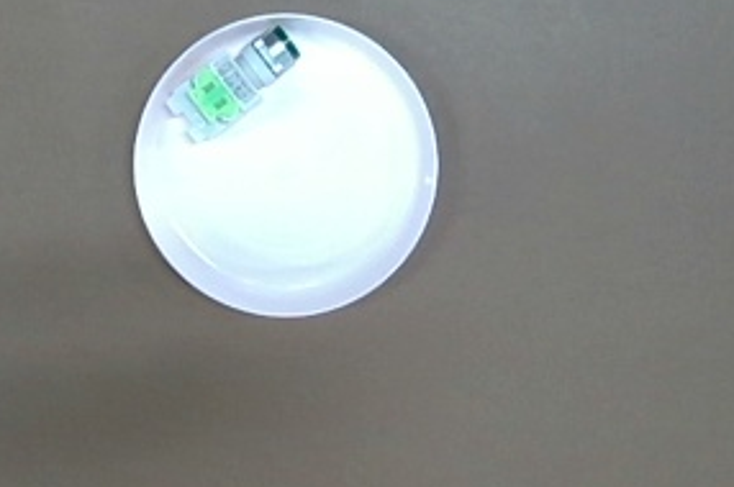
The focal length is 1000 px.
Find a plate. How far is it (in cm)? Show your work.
Pixel: (291, 214)
Edges: (134, 165), (437, 165)
Size in pixels = 437 − 134 = 303 px
Real size ≈ 18.5 cm
Distance = focal length × real size / size in pixels = 1000 × 18.5 / 303 = 61.1 cm
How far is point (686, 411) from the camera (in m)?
0.623
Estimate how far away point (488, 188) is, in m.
0.618
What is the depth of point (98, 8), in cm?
61.9
